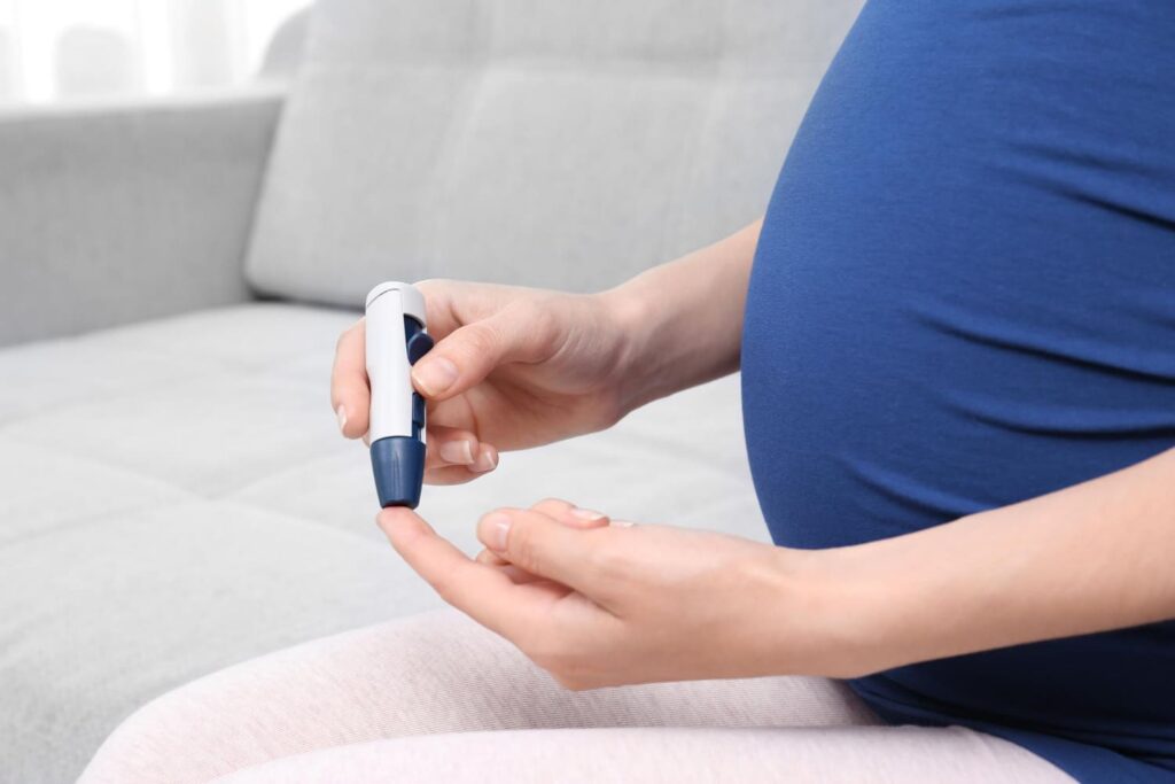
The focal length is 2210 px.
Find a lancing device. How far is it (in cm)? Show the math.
Position in the image: (395, 392)
Edge pixels: (393, 281), (399, 504)
Size in the image = sqrt((399 - 393)**2 + (504 - 281)**2) = 223 px
Physical size ~ 9.6 cm
Distance from the camera = focal length * physical size / size in the image = 2210 * 9.6 / 223 = 95.1 cm
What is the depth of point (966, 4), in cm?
95.6
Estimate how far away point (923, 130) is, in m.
0.939
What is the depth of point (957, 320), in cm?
89.5
